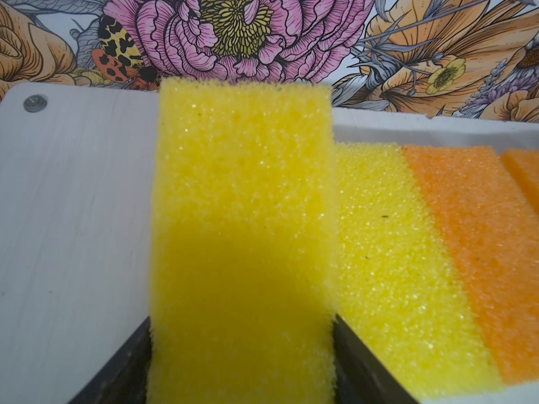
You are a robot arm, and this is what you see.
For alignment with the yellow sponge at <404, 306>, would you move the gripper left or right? right
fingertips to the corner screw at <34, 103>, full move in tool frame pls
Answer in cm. 13.0 centimeters to the left, then 6.7 centimeters up, then 9.7 centimeters forward
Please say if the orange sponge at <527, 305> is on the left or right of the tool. right
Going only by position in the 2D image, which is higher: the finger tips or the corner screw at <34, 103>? the corner screw at <34, 103>
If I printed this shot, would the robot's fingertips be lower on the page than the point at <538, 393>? no
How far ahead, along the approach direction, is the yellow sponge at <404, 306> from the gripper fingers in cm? approximately 0.8 centimeters
